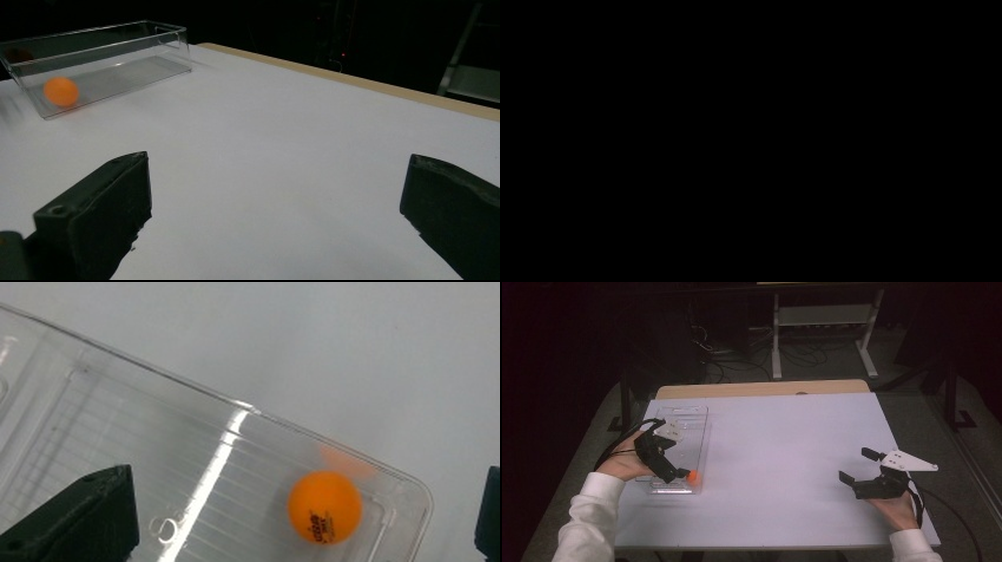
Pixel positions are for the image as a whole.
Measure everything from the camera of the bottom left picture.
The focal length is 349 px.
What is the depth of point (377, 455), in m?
0.222
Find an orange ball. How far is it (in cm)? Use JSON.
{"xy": [324, 506], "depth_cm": 17.6}
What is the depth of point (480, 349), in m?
0.225
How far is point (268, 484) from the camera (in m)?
0.227
